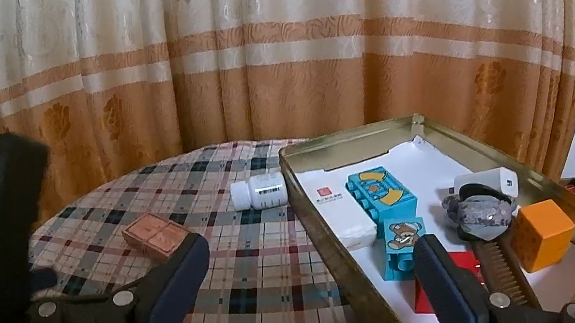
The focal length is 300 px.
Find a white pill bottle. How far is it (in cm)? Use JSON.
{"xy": [262, 190], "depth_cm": 29.1}
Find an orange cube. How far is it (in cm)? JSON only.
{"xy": [541, 236], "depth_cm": 15.7}
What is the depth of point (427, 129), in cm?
36.2
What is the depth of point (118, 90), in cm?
47.7
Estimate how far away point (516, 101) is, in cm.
52.4
